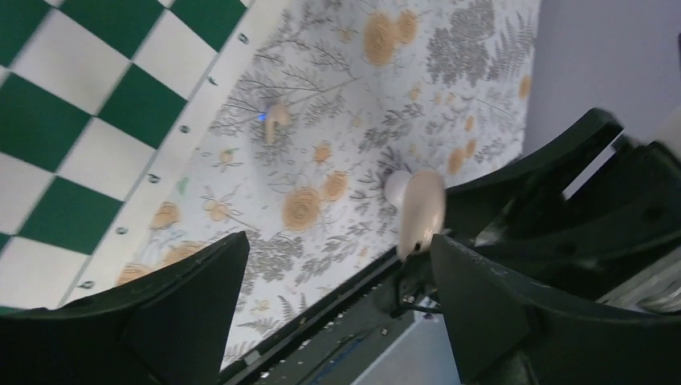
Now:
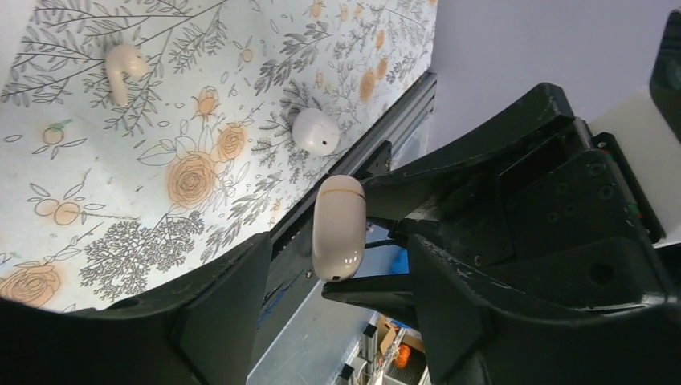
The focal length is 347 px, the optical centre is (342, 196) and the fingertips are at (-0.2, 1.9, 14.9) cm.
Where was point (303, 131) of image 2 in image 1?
[395, 189]
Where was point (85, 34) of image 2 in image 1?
[259, 96]
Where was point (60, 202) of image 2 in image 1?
[217, 203]
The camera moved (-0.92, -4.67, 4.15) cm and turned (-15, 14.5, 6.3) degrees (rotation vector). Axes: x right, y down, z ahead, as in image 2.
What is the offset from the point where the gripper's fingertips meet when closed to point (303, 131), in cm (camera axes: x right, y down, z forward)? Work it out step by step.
In image 1: (395, 189)
Lens distortion: small
Corrected for the turn = (395, 189) rotated by (15, -14.5, -6.3) degrees = (300, 94)
Disparity in y = 94 - 131 = -37 px
Pixels from centre = 94 - 196 = -102 px
Depth = (focal length * move down - pixels from centre * move ahead) / disparity = (347 * (-4.67) - (-102) * 4.15) / (-37) = (-1620.49 - (-423.3)) / (-37) = -1197.19 / (-37) = 32.4 cm
Right of the camera = (x - centre x) * depth / focal length = (303 - 342) * 32.4 / 347 = -3.6 cm
Down from the camera = (y - centre y) * depth / focal length = (131 - 196) * 32.4 / 347 = -6.1 cm
Offset = (right, down, depth) - fingertips = (-3.6, -6.1, 32.4) - (-0.2, 1.9, 14.9) = (-3.4, -8.0, 17.5) cm
Between the fingers? no
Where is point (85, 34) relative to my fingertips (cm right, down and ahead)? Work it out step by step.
In image 1: (259, 96)
Lens distortion: small
Corrected for the turn = (259, 96) rotated by (15, -14.5, -6.3) degrees = (120, -14)
Disparity in y = -14 - 34 = -48 px
Pixels from centre = -14 - 196 = -210 px
Depth = (focal length * move down - pixels from centre * move ahead) / disparity = (347 * (-4.67) - (-210) * 4.15) / (-48) = (-1620.49 - (-871.5)) / (-48) = -748.99 / (-48) = 15.6 cm
Right of the camera ≈ -11.7 cm
Down from the camera ≈ -7.4 cm
Offset = (right, down, depth) - fingertips = (-11.7, -7.4, 15.6) - (-0.2, 1.9, 14.9) = (-11.5, -9.3, 0.7) cm
Between the fingers? no
